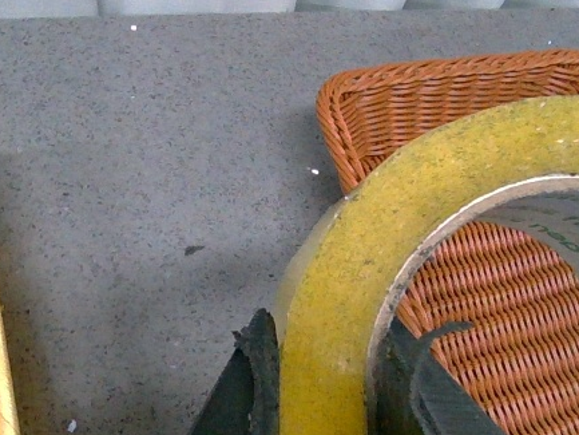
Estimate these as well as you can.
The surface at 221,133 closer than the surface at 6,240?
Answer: Nope.
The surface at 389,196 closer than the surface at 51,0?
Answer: Yep.
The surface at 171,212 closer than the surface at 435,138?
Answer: Nope.
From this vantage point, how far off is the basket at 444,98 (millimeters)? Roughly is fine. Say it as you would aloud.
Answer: Three hundred eighty-two millimetres.
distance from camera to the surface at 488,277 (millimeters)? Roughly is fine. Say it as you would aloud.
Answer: Three hundred thirty-seven millimetres.
